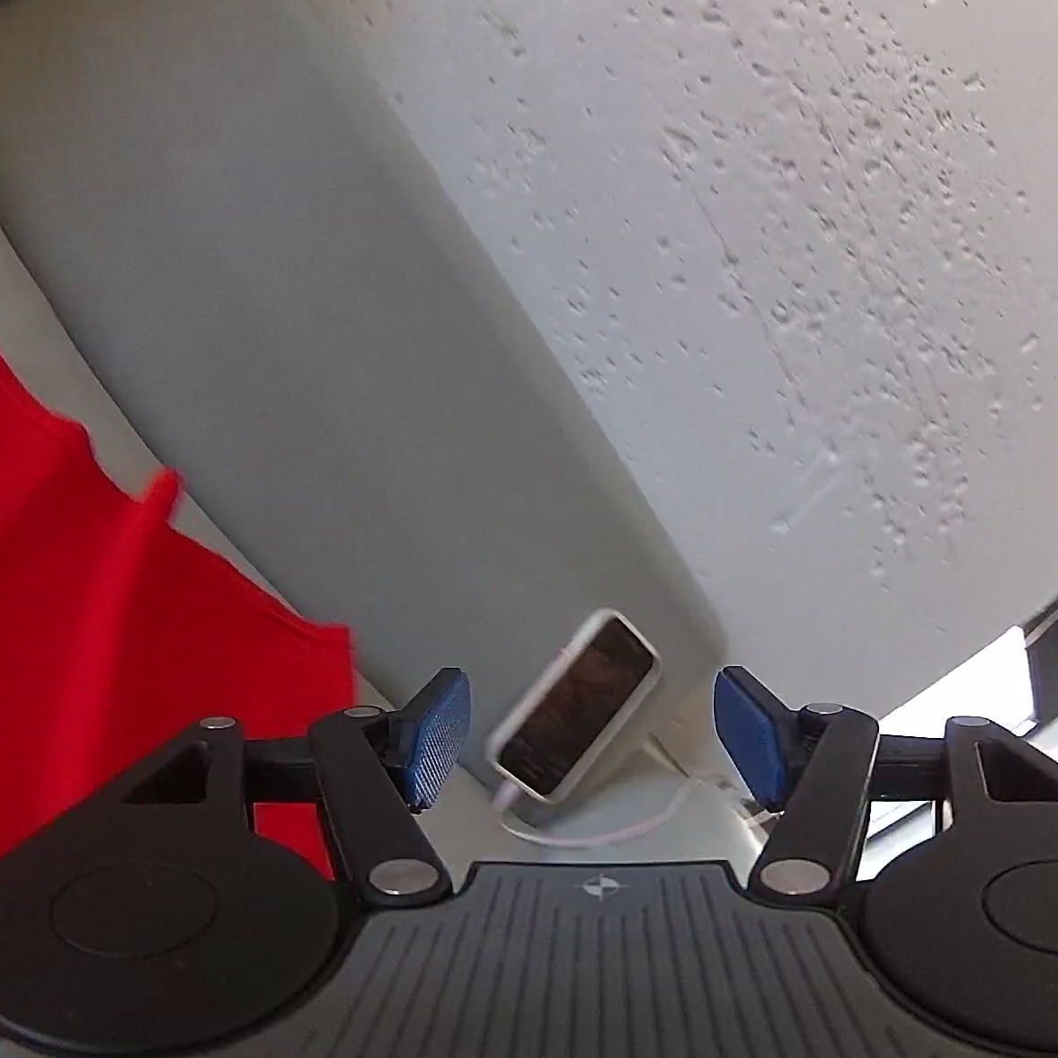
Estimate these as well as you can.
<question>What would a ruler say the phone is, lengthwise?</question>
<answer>6.4 inches</answer>
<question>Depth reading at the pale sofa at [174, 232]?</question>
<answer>13.6 inches</answer>
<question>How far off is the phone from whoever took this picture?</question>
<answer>20.9 inches</answer>
